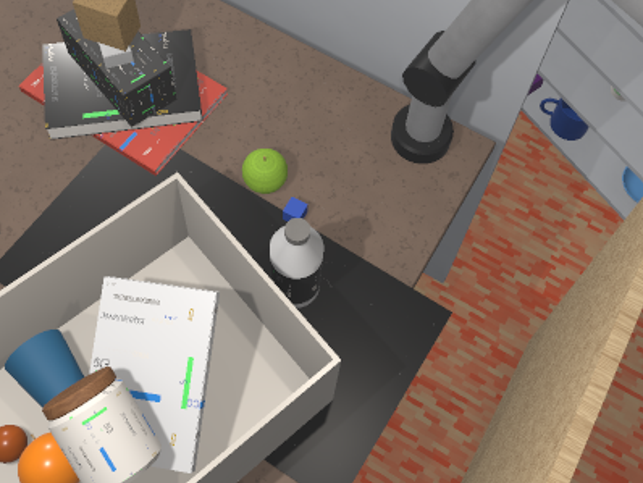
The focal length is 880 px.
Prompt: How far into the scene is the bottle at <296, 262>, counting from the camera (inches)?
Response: The camera is 41.6 inches from the bottle at <296, 262>.

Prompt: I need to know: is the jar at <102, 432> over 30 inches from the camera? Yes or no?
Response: yes

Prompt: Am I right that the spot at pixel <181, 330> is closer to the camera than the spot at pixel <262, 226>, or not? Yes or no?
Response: yes

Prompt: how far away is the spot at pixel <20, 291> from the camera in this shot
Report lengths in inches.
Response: Approximately 39.8 inches.

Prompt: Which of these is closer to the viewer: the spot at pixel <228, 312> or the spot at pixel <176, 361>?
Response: I'd say the spot at pixel <176, 361>.

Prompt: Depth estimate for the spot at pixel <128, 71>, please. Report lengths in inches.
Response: 46.0 inches or so.

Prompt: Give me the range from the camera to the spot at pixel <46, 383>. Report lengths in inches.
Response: 41.6 inches or so.

